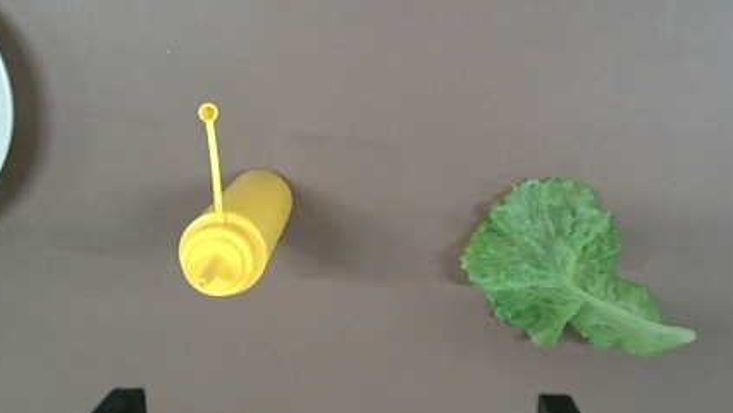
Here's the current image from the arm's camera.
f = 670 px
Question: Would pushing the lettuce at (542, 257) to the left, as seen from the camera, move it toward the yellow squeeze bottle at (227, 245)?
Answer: yes

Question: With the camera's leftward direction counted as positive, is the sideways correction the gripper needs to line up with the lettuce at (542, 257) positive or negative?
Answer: negative

